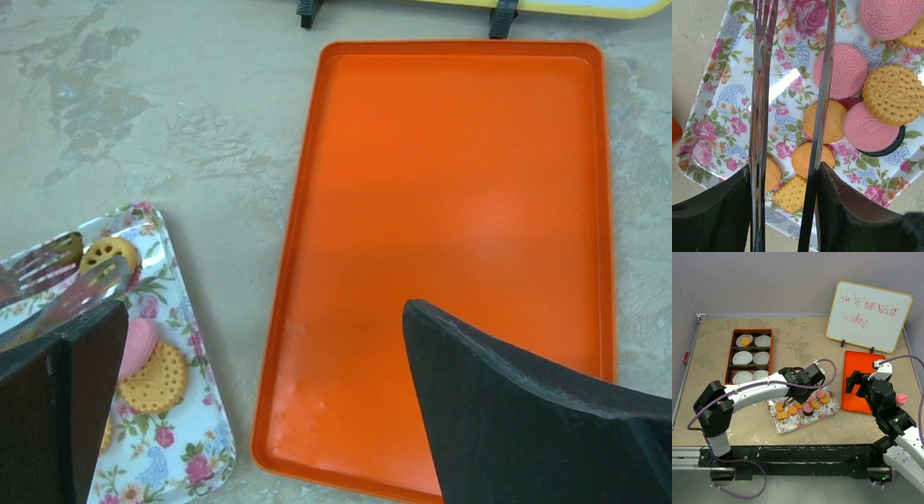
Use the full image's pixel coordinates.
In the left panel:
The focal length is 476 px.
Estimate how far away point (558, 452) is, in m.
0.070
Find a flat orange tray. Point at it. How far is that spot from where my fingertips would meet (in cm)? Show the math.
Where the fingertips would meet: pixel (263, 309), depth ~ 15.0 cm
Flat orange tray: pixel (452, 210), depth ~ 32.4 cm
Ahead = object depth - fingertip depth = 32.4 - 15.0 = 17.4 cm
Right of the fingertips ~ 12.8 cm
Down from the fingertips ~ -5.0 cm
Total distance = sqrt(ahead**2 + right**2 + down**2) = sqrt(17.4**2 + 12.8**2 + (-5.0)**2) = 22.2 cm
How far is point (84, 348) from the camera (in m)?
0.115
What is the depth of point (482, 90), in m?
0.348
